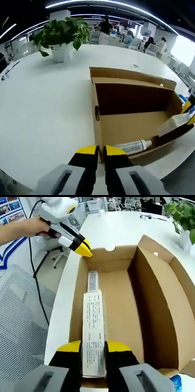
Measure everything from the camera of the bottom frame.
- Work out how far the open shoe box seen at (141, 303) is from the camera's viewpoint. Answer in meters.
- It's roughly 0.226m from the lens.
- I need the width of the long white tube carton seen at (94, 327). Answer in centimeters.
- Something like 2.7cm.
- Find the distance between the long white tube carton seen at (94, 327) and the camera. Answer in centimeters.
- 11.8cm from the camera.
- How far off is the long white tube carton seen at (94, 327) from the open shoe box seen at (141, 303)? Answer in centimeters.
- Roughly 15.8cm.
